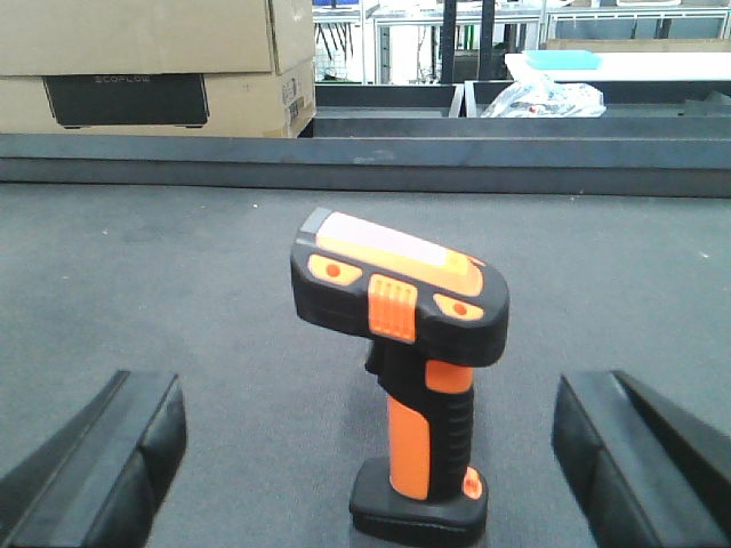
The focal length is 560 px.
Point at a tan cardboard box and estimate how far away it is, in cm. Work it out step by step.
Position in the image: (199, 105)
Endpoints: (155, 75), (158, 135)
Span in pixels = √((158 - 155)² + (135 - 75)²) = 60 px
Physical span ≈ 8.7 cm
Distance from the camera = focal length × physical span / span in pixels = 560 × 8.7 / 60 = 81.2 cm
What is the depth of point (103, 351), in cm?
50.2
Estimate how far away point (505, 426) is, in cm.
40.5
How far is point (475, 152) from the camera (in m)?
0.781
